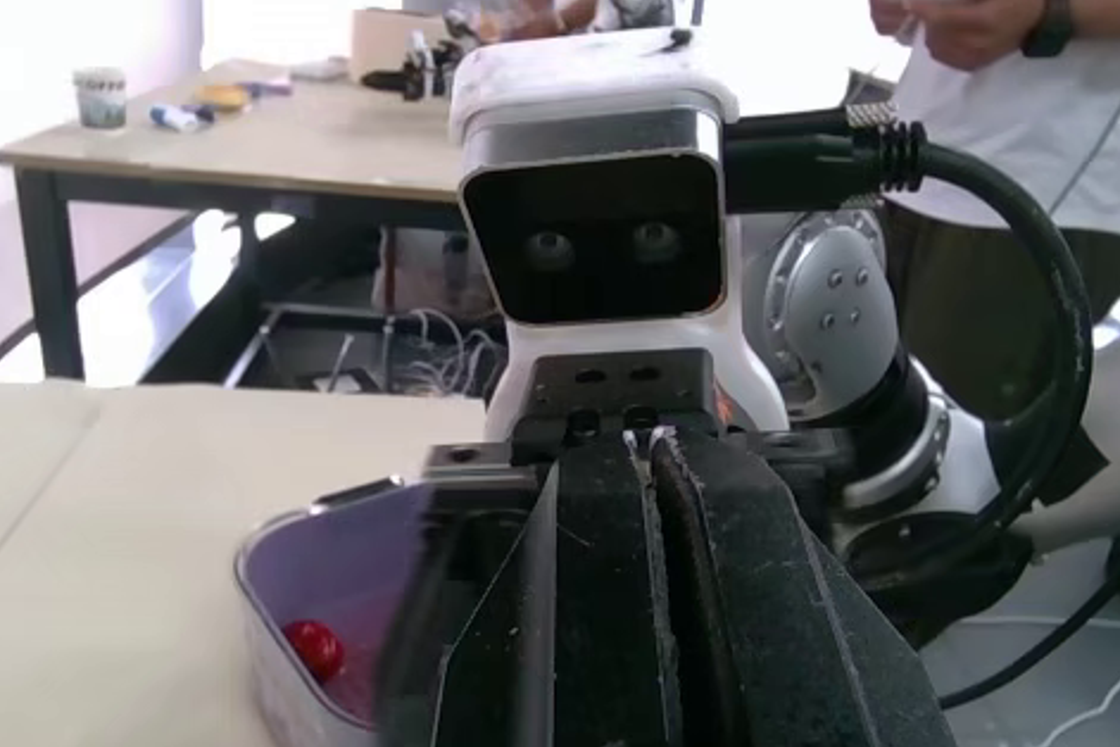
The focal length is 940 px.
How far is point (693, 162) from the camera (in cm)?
14.2
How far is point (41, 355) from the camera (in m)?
1.238
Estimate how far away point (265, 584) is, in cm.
39.7
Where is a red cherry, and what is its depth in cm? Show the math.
Position in the image: (331, 653)
Edge pixels: (299, 622), (336, 671)
Apparent size = sqrt((336 - 299)**2 + (671 - 622)**2) = 61 px
Actual size ~ 2.7 cm
Distance from the camera = focal length * actual size / apparent size = 940 * 2.7 / 61 = 41.6 cm
